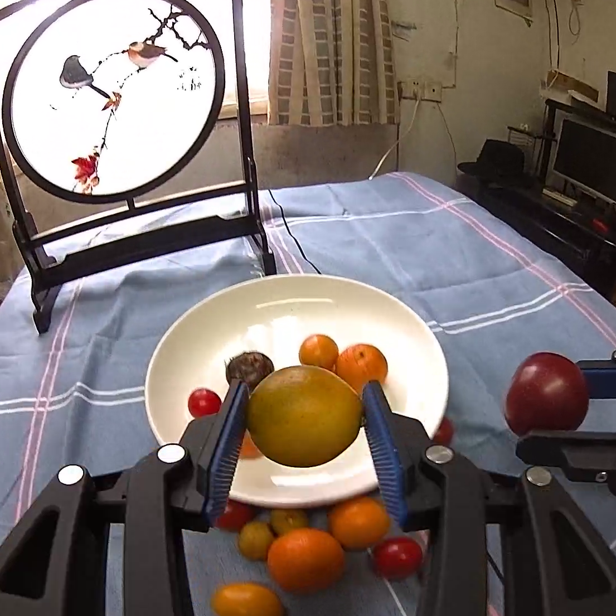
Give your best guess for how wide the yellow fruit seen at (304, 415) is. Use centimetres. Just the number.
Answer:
3.7
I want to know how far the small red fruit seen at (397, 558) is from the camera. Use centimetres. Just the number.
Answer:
15.6
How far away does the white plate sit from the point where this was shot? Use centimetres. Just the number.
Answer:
36.5
